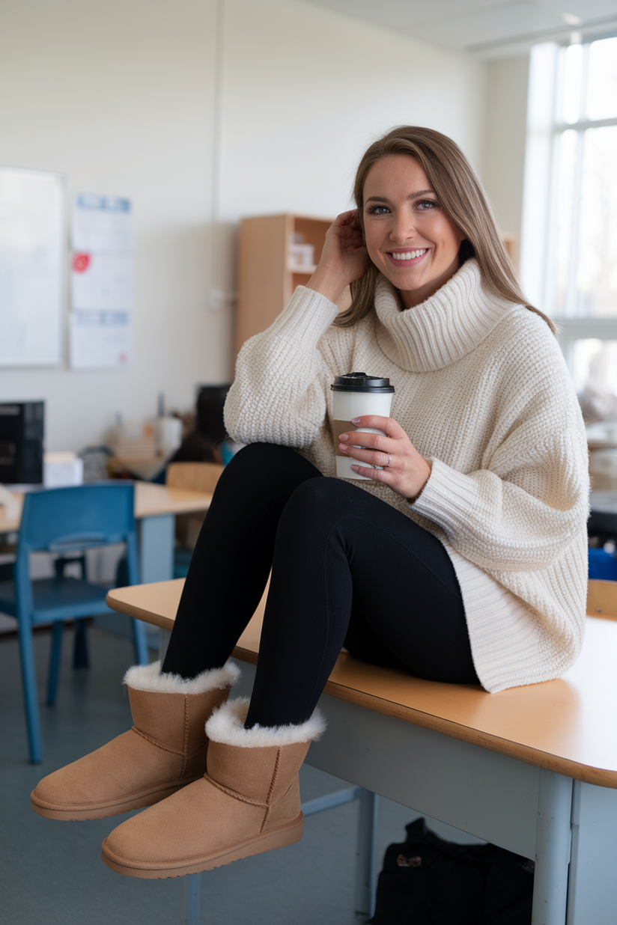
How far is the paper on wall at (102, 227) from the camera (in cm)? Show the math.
Endpoints: (72, 223), (132, 223)
Physical size ≈ 28.3 cm
Apparent size = 132 - 72 = 60 px
Focal length ≈ 890 px
Distance = focal length × physical size / apparent size = 890 × 28.3 / 60 = 419.8 cm
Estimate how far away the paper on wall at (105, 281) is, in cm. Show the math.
Endpoints: (71, 281), (132, 281)
Physical size ≈ 29.8 cm
Apparent size = 132 - 71 = 61 px
Distance = focal length × physical size / apparent size = 890 × 29.8 / 61 = 434.8 cm
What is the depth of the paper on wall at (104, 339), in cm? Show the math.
Endpoints: (70, 339), (131, 339)
Physical size ≈ 29.9 cm
Apparent size = 131 - 70 = 61 px
Distance = focal length × physical size / apparent size = 890 × 29.9 / 61 = 436.2 cm
